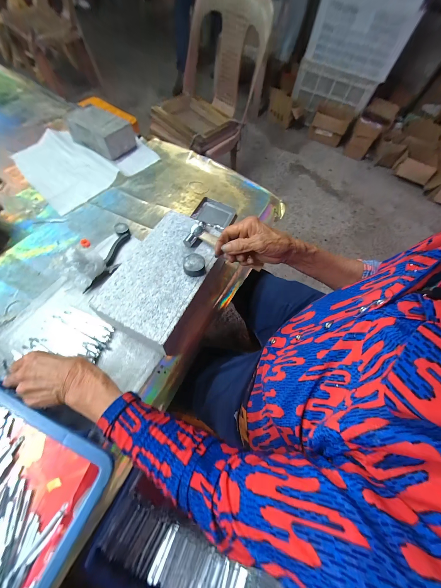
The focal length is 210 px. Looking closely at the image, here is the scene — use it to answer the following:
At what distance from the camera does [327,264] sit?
0.352 m

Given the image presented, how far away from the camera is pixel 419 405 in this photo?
11.3 centimetres

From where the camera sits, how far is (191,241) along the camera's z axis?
394mm

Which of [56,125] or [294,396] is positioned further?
[56,125]

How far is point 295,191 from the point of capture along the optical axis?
58.12 inches

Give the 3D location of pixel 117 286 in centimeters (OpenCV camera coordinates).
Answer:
(-17.2, -1.3, 35.1)

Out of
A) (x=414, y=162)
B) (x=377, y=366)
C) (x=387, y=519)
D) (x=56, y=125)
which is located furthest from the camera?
(x=414, y=162)

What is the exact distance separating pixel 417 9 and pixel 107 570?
2.618 metres

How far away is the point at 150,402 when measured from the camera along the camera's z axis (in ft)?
1.159

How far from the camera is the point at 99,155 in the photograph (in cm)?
62.3

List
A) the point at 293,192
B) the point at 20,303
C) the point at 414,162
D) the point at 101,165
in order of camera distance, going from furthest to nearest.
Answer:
the point at 414,162, the point at 293,192, the point at 101,165, the point at 20,303

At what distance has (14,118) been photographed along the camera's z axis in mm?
726

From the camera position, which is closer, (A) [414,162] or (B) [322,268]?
(B) [322,268]

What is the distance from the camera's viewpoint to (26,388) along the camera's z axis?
26.0 centimetres

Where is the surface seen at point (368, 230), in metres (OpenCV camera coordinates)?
(0.947, -0.410, 1.349)

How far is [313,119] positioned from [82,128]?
5.948ft

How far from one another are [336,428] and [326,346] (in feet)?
0.312

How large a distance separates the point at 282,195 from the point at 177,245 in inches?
52.76

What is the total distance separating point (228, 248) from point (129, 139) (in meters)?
0.593

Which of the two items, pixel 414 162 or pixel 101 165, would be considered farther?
pixel 414 162

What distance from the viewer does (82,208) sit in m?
0.528

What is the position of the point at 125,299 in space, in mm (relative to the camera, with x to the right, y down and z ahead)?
(-154, 9, 342)

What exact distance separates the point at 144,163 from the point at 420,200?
195.3 cm
